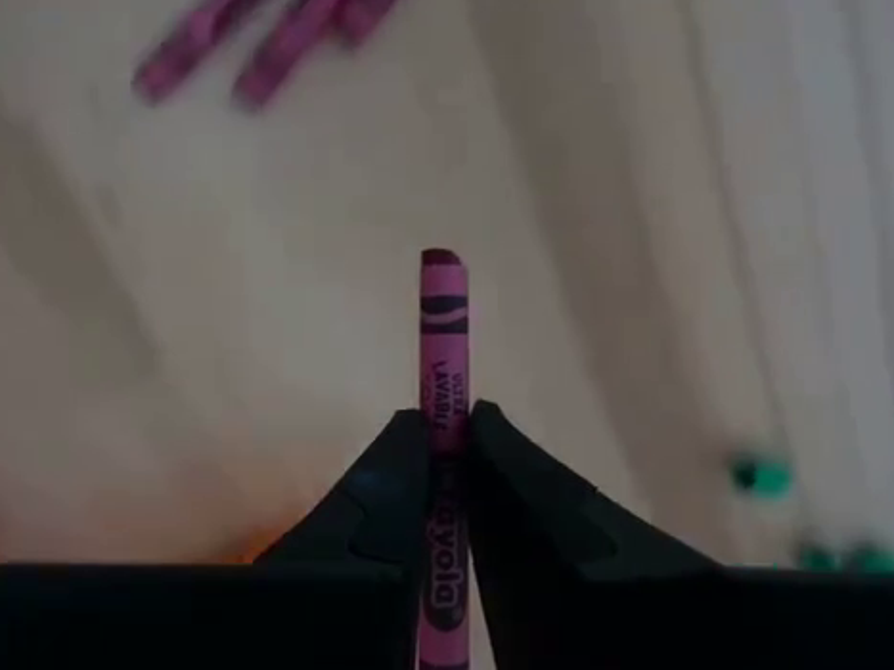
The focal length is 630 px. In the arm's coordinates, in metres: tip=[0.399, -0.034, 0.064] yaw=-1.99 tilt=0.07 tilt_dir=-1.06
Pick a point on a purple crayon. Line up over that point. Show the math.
Purple crayon: at (309, 16)
Going straight down, the gripper lands at: (411, 322)
Offset right in the image ≈ -0.025 m
Offset up in the image ≈ 0.076 m
Image right, in the arm's axes = (cos(yaw), sin(yaw)) = (cos(-1.99), sin(-1.99)) = (-0.407, -0.913)
Image up, in the arm's axes = (-sin(yaw), cos(yaw)) = (0.913, -0.407)
Move = offset right · image right + offset up · image up = -0.025 · (-0.407, -0.913) + 0.076 · (0.913, -0.407) = (0.080, -0.008) m
Goal = tip + move = (0.399, -0.034) + (0.080, -0.008) = (0.479, -0.042) m
Length of the move = √(0.080² + (-0.008)²) = 0.080 m
Lined up before the move (within 0.02 m)? 0.080 ≥ 0.02, so no
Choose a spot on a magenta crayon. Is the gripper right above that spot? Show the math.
Magenta crayon: at (445, 276)
Going straight down, the gripper lands at: (411, 322)
Offset right in the image ≈ -0.001 m
Offset up in the image ≈ 0.028 m
Image right, in the arm's axes = (cos(yaw), sin(yaw)) = (cos(-1.99), sin(-1.99)) = (-0.407, -0.913)
Image up, in the arm's axes = (-sin(yaw), cos(yaw)) = (0.913, -0.407)
Move = offset right · image right + offset up · image up = -0.001 · (-0.407, -0.913) + 0.028 · (0.913, -0.407) = (0.026, -0.010) m
Goal = tip + move = (0.399, -0.034) + (0.026, -0.010) = (0.425, -0.044) m
Length of the move = √(0.026² + (-0.010)²) = 0.028 m
Lined up (within 0.02 m)? 0.028 ≥ 0.02, so no
